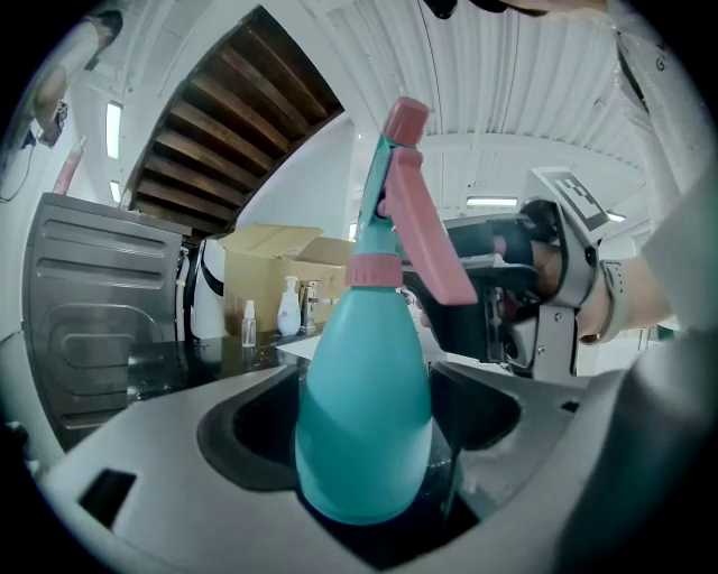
Guess how far the spray bottle at pixel (x=366, y=404) is from the lens. Use centimeters. Roughly is fine. 6
What is the direct line distance between the spray bottle at pixel (x=366, y=404) and pixel (x=314, y=342) in centimeters? Roughly is fine. 44
Estimate depth: pixel (x=460, y=210). Use centimeters. Roughly is fine. 301
From this vantage point, how far off is pixel (x=314, y=342) in centimeters? Roughly is fine. 46
For the log: distance between pixel (x=460, y=210) and pixel (x=212, y=209) in centimeters? Roughly is fine. 407
Quick one: depth of pixel (x=304, y=215) in centimeters? Roughly is fine. 140
